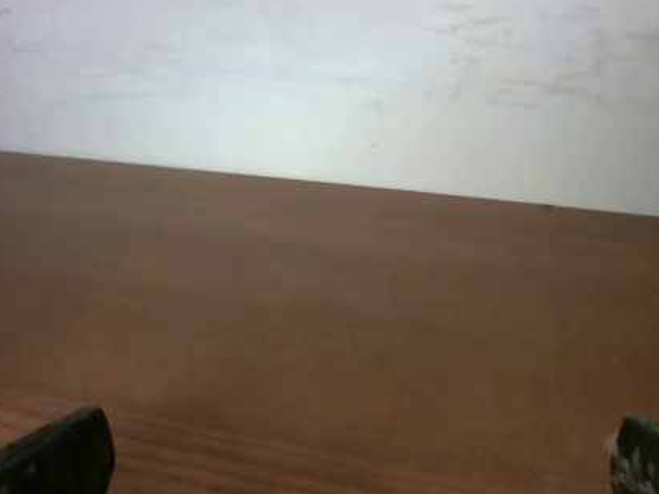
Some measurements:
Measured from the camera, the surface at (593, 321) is 40.1 centimetres away.
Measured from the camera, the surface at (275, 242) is 50.9 centimetres away.
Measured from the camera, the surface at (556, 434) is 30.4 centimetres away.
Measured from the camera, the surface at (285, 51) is 57.0 centimetres away.
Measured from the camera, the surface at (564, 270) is 46.6 centimetres away.
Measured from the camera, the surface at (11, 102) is 67.3 centimetres away.
